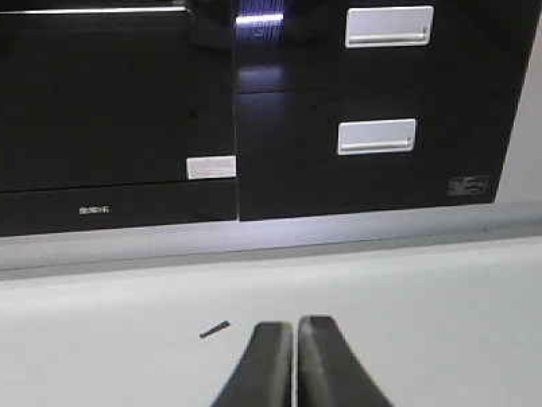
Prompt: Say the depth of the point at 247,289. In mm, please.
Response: 1445 mm

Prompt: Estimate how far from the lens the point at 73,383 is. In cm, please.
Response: 123.3 cm

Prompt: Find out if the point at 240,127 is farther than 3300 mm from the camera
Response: No

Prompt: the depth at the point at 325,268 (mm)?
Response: 1501 mm

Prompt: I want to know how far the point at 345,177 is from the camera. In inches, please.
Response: 56.5 in

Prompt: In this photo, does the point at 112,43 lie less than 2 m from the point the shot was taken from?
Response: Yes

